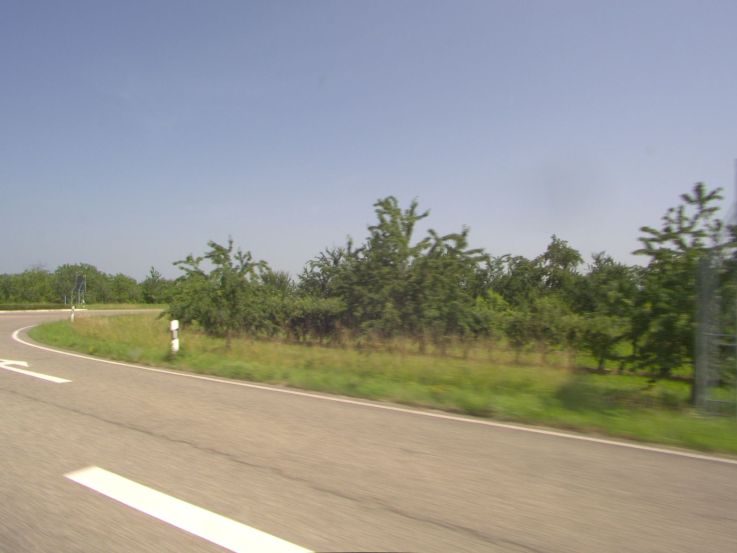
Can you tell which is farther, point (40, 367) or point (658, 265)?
point (658, 265)

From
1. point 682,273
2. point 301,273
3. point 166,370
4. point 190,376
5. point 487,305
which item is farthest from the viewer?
point 301,273

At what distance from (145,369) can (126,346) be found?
4.36 m

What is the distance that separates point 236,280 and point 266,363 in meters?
9.11

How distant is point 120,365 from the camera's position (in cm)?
1037

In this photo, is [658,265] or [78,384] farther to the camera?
[658,265]

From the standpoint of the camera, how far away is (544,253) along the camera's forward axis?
4348cm

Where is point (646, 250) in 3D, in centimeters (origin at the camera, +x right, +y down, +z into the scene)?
(945, -85, 1557)

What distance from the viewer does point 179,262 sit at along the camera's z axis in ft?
71.2

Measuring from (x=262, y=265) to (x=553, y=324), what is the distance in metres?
14.0

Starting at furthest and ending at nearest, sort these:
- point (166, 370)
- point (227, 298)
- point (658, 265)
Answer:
point (227, 298) > point (658, 265) > point (166, 370)

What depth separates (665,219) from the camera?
14.2 m

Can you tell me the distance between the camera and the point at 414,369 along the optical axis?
29.0 ft

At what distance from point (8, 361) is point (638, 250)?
61.1 feet

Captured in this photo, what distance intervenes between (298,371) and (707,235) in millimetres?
12997

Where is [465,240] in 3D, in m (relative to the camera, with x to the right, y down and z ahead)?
(3.30, -1.17, 15.39)

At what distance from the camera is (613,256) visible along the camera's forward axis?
102 ft

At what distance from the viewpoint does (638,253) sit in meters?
14.2

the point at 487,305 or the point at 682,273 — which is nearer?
the point at 682,273

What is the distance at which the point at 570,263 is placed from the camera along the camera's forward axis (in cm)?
3948

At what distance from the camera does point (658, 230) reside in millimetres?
14866

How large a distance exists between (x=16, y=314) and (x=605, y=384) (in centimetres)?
3548

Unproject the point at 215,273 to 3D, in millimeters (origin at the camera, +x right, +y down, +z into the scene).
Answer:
(-6684, -121, 19616)
